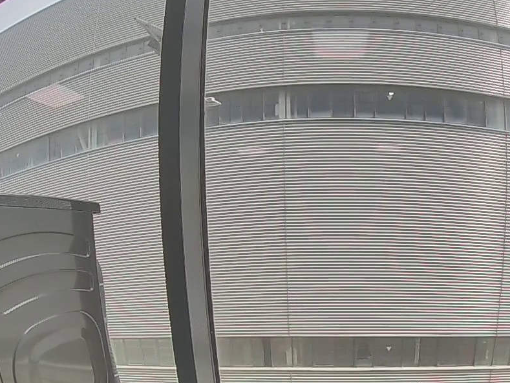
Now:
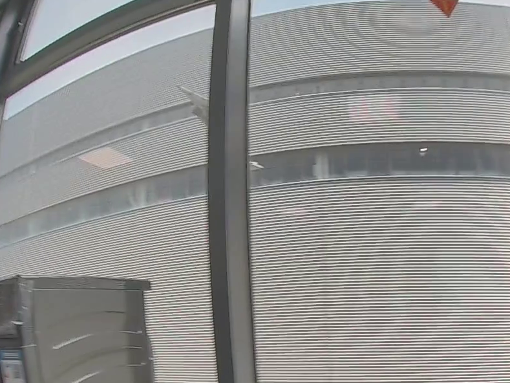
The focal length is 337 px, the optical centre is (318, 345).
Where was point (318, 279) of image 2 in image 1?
[276, 219]
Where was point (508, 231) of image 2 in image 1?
[472, 182]
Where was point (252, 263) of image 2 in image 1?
[207, 204]
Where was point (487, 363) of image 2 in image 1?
[444, 308]
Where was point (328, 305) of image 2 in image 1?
[285, 245]
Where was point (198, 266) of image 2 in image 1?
[153, 205]
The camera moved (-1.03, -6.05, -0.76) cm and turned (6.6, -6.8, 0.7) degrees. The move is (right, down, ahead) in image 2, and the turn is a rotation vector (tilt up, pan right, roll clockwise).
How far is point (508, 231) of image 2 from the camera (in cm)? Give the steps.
Match in image 1: (472, 182)
Lens distortion: too large to triangulate
Estimated depth ~ 90.3 cm
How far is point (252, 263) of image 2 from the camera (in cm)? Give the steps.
Match in image 1: (207, 204)
Lens distortion: too large to triangulate
Estimated depth ~ 103.3 cm
